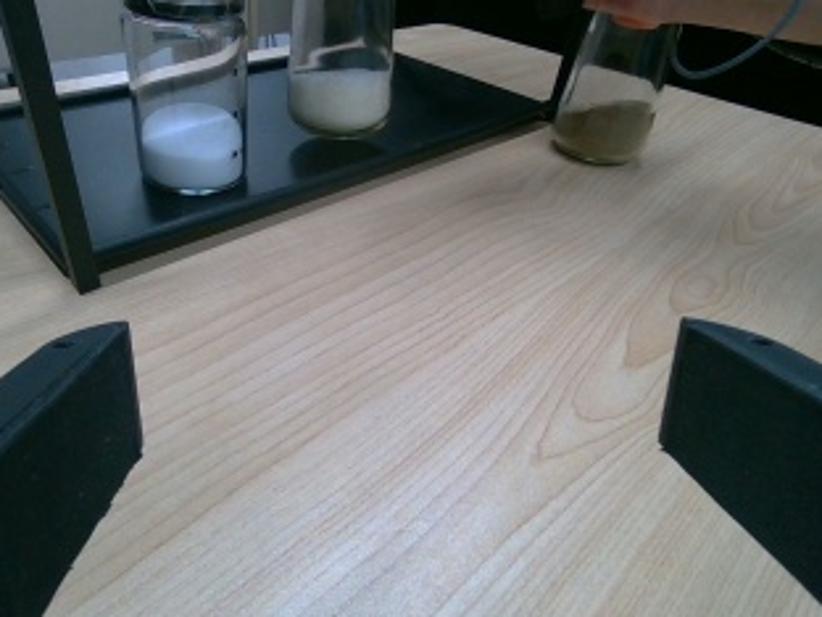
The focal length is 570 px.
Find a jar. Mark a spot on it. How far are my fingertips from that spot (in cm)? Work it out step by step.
Where the fingertips would meet: at (391, 342), depth: about 11.2 cm
Jar: at (183, 25), depth: about 26.6 cm
Forward = object depth - fingertip depth = 26.6 - 11.2 = 15.4 cm
Right of the fingertips: about -8.3 cm
Down from the fingertips: about -13.9 cm
Straight-line distance = sqrt(forward^2 + right^2 + down^2) = sqrt(15.4^2 + (-8.3)^2 + (-13.9)^2) = 22.3 cm
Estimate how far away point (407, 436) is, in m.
0.199
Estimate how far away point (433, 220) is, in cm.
33.2
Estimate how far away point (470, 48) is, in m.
0.644
